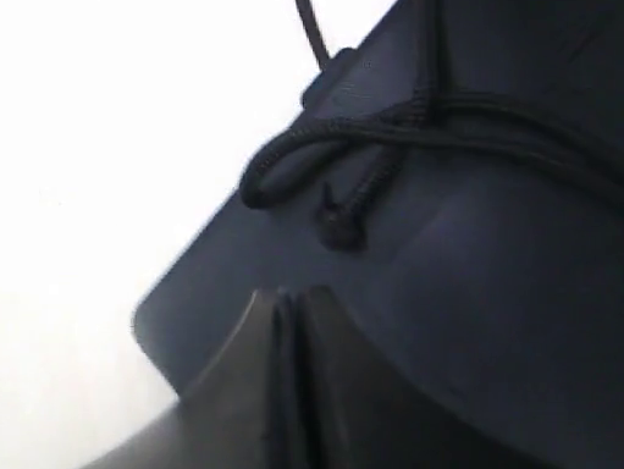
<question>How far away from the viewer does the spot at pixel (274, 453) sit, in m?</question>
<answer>0.062 m.</answer>
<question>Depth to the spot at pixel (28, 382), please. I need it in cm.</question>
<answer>35.7 cm.</answer>
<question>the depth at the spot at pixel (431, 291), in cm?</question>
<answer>20.9 cm.</answer>
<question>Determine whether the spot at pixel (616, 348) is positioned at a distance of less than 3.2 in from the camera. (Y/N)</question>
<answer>N.</answer>
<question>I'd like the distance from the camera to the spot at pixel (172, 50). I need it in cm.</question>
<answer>31.8 cm.</answer>
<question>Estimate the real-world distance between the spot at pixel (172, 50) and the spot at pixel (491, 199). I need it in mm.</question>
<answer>198 mm.</answer>
